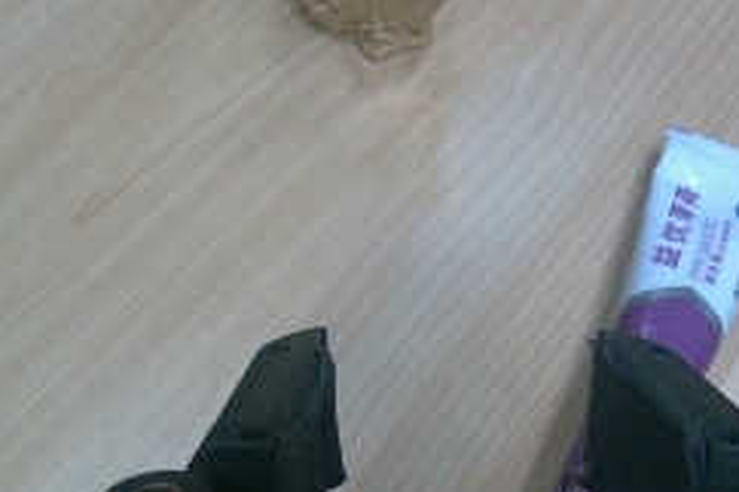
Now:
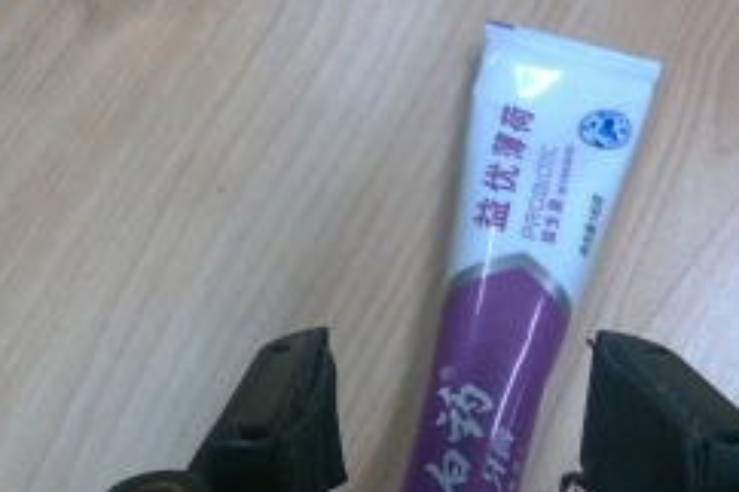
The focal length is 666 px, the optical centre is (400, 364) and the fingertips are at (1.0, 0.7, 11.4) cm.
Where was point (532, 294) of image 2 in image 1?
[695, 316]
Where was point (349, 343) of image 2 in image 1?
[526, 348]
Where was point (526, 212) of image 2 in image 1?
[693, 259]
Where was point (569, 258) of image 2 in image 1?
[725, 297]
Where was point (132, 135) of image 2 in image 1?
[376, 169]
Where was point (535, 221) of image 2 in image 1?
[700, 267]
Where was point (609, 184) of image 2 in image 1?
out of view
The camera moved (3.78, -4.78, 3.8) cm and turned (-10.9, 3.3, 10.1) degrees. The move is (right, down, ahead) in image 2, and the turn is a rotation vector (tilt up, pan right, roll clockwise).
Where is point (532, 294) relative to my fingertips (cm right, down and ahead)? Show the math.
Same point in image 1: (695, 316)
Lens distortion: small
Without the rotation = (695, 316) rotated by (10.9, -3.3, -10.1) degrees = (637, 139)
Disparity in y = 139 - 294 = -155 px
Pixels from centre = 139 - 364 = -225 px
Depth = (focal length · move down - pixels from centre · move ahead) / disparity = (666 · (-4.78) - (-225) · 3.8) / (-155) = (-3183.48 - (-855)) / (-155) = -2328.48 / (-155) = 15.0 cm
Right of the camera = (x - centre x) · depth / focal length = (532 - 400) · 15.0 / 666 = 3.0 cm
Down from the camera = (y - centre y) · depth / focal length = (294 - 364) · 15.0 / 666 = -1.6 cm
From the fingertips = (right, down, depth) - fingertips = (3.0, -1.6, 15.0) - (1.0, 0.7, 11.4) = (2.0, -2.3, 3.6) cm
Between the fingers? no
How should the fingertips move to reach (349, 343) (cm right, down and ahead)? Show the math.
Same point in image 1: (526, 348)
Lens distortion: small
Without the rotation = (526, 348) rotated by (10.9, -3.3, -10.1) degrees = (473, 201)
Disparity in y = 201 - 343 = -142 px
Pixels from centre = 201 - 364 = -163 px
Depth = (focal length · move down - pixels from centre · move ahead) / disparity = (666 · (-4.78) - (-163) · 3.8) / (-142) = (-3183.48 - (-619.4)) / (-142) = -2564.08 / (-142) = 18.1 cm
Right of the camera = (x - centre x) · depth / focal length = (349 - 400) · 18.1 / 666 = -1.4 cm
Down from the camera = (y - centre y) · depth / focal length = (343 - 364) · 18.1 / 666 = -0.6 cm
From the fingertips = (right, down, depth) - fingertips = (-1.4, -0.6, 18.1) - (1.0, 0.7, 11.4) = (-2.4, -1.3, 6.7) cm
Between the fingers? no
